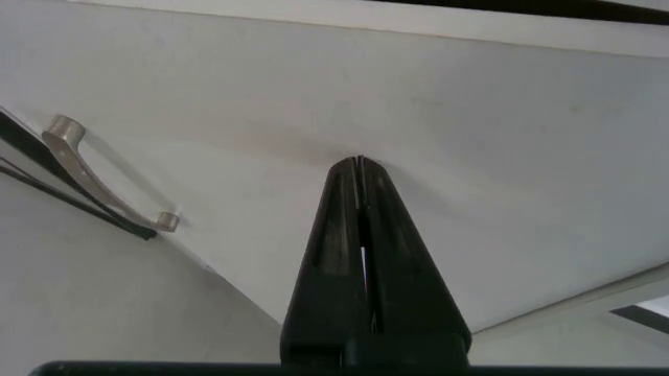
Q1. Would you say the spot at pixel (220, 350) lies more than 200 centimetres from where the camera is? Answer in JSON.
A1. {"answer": false}

